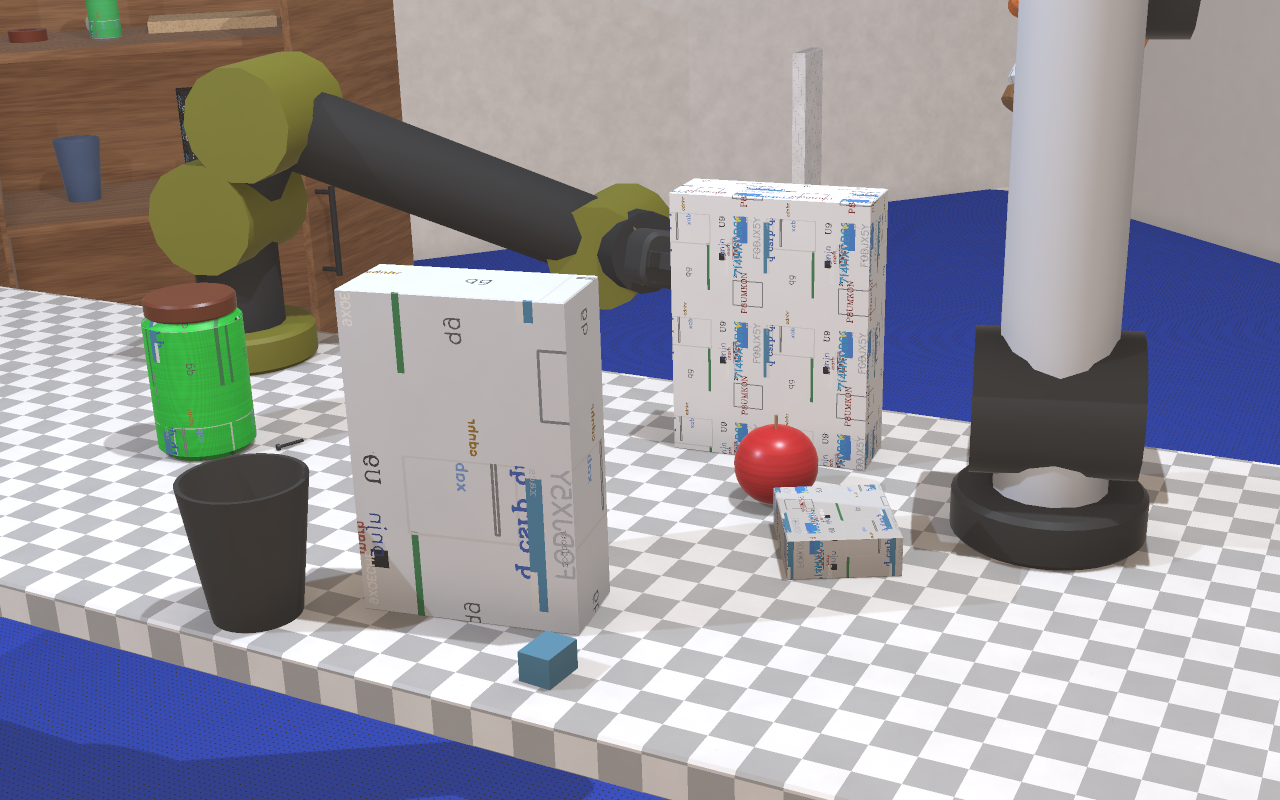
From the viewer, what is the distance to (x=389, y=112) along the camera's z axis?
2.760m

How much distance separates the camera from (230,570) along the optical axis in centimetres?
94.7

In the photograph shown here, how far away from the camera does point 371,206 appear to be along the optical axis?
2.729 metres

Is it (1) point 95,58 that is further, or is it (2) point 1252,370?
(2) point 1252,370

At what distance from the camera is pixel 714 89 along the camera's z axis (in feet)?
16.262

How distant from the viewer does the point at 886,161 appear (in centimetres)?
528.8

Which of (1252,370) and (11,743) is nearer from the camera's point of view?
(11,743)

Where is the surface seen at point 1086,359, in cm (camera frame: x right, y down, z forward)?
(29.1, -2.6, 99.6)

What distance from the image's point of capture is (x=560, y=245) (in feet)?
4.923

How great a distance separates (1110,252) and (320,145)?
0.745 m

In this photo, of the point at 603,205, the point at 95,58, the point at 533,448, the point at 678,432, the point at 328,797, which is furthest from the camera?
the point at 95,58

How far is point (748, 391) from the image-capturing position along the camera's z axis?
1.206 metres

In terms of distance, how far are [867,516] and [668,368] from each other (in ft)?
8.705

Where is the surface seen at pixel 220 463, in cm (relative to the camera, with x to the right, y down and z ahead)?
(-27.4, 4.1, 99.5)

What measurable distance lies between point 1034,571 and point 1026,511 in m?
0.040

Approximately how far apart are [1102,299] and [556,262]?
2.159 feet

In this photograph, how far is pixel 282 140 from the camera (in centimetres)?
136.1
